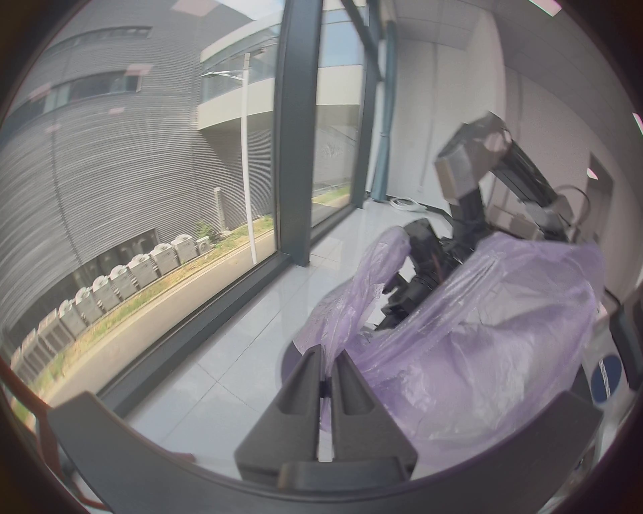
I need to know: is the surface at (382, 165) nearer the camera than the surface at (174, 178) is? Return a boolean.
false
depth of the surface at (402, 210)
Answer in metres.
about 2.35 m
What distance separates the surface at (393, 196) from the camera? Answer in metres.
about 2.83 m
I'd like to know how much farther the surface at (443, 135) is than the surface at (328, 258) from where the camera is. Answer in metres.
about 0.97 m
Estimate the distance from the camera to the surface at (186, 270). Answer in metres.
about 0.48 m
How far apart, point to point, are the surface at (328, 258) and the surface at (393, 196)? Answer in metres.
about 2.43 m
